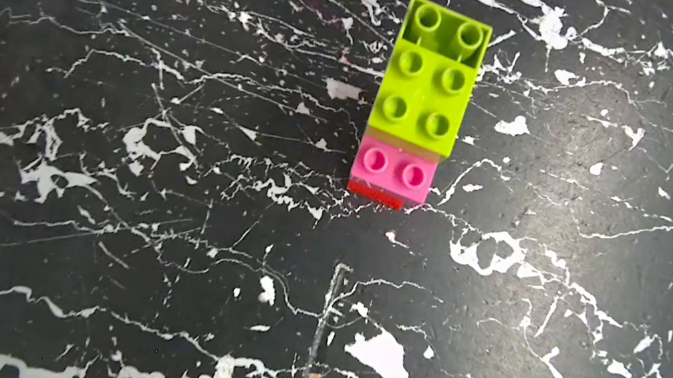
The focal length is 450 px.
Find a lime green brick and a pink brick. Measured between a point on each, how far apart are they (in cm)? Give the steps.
Lime green brick: pixel (440, 45), depth ≈ 16.7 cm
Pink brick: pixel (391, 168), depth ≈ 17.5 cm
Offset in the image plane ≈ 4.6 cm
Depth offset = 17.5 − 16.7 = 0.8 cm
Straight-line distance = √(offset in the image plane² + depth offset²) = √(4.6² + 0.8²) = 4.7 cm
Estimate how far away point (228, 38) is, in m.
0.254
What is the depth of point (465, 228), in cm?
25.7
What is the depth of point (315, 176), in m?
0.253
